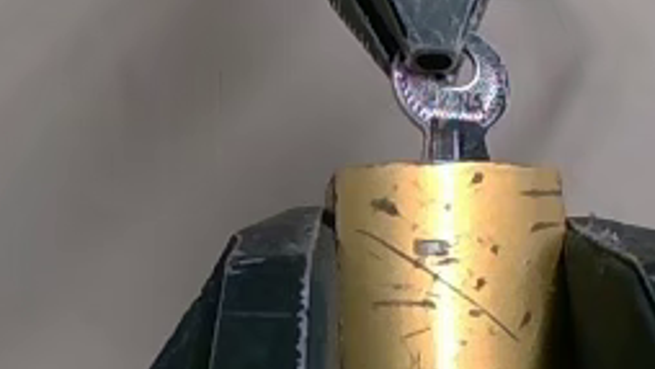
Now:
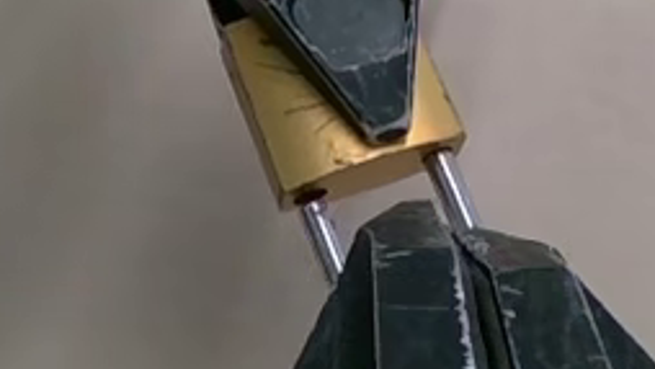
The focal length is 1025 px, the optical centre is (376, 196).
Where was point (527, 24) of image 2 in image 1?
out of view
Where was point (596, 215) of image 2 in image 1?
out of view
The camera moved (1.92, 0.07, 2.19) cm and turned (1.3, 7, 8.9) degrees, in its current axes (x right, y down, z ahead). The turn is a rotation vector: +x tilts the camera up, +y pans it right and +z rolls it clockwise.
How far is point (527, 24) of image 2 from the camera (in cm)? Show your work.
Same point in image 1: out of view, so can't triangulate
Estimated depth ≈ 29.5 cm
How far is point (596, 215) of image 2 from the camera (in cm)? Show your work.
Same point in image 1: out of view, so can't triangulate
Estimated depth ≈ 26.6 cm
